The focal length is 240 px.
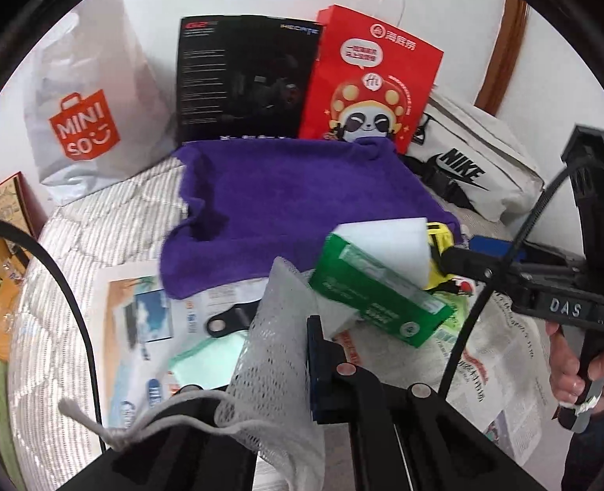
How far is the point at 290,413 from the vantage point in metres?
0.07

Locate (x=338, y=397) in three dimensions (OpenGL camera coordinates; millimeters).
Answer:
(13, -53, -71)

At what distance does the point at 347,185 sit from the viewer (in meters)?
0.35

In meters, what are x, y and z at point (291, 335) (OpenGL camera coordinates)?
(-0.005, -0.041, -0.105)

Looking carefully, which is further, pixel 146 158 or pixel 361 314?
pixel 146 158

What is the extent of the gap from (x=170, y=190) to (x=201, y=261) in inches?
6.37

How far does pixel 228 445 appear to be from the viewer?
4.7 centimetres

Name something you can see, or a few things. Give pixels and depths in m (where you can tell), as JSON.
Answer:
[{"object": "green packet", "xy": [379, 299], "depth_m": 0.188}, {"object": "newspaper", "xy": [145, 314], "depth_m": 0.173}, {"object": "white net bag", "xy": [275, 354]}, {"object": "purple towel", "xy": [291, 208], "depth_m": 0.291}]

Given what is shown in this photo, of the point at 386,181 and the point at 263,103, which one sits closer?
the point at 263,103

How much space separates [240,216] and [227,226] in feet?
0.07

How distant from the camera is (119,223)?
0.768 feet

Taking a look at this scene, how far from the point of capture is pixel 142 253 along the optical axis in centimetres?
21.4

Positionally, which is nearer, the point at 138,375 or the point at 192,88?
the point at 138,375

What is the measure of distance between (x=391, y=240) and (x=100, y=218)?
0.34 meters

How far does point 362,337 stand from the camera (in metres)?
0.20

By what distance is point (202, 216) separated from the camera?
0.688 feet

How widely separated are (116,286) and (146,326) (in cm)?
6.0

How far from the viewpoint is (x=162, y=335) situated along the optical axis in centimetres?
16.5
